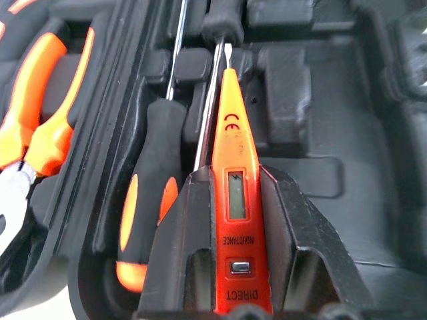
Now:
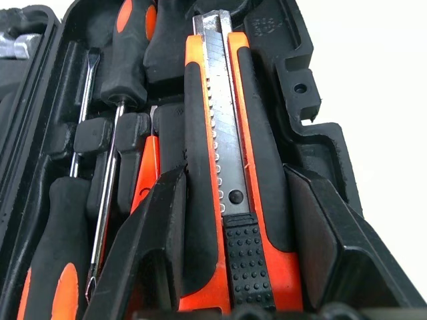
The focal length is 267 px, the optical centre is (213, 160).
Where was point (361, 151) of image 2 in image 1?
out of view
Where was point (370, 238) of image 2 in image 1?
on the gripper
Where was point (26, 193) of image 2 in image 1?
[126, 109]
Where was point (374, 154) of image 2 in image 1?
out of view
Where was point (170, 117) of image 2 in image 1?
[278, 57]
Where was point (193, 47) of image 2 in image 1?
out of view
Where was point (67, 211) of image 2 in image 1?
[167, 131]
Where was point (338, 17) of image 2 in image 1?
out of view
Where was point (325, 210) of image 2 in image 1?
on the gripper
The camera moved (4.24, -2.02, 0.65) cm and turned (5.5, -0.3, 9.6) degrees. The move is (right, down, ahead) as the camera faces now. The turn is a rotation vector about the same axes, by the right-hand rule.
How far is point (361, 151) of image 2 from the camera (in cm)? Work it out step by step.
In image 1: out of view, so can't triangulate
Depth by eye: about 11.3 cm
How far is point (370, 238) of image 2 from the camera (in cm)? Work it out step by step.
In image 1: it moves with the camera, so can't triangulate
Depth by eye: about 6.2 cm
